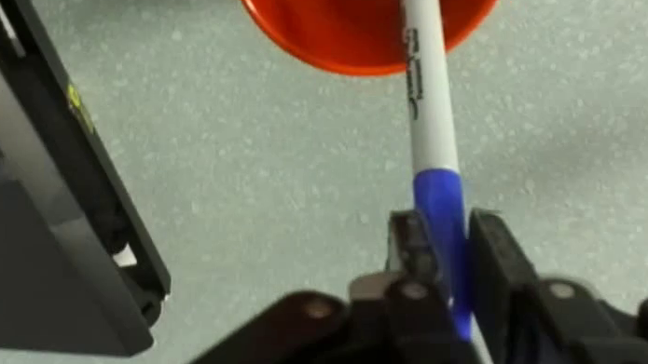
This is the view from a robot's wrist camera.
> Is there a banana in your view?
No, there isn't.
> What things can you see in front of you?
a marker, a round dish, a dark object, gripper fingers
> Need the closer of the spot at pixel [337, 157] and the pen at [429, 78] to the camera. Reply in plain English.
Looking at the spot at pixel [337, 157] and the pen at [429, 78], the camera sits closer to the pen at [429, 78].
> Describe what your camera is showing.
Your gripper is holding a white marker with a blue end over a speckled grey-green surface, with its far end over an orange-red round dish and a dark boxy object at the left.
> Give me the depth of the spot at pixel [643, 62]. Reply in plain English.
Relative to the camera, the spot at pixel [643, 62] sits at a depth of 32.4 cm.
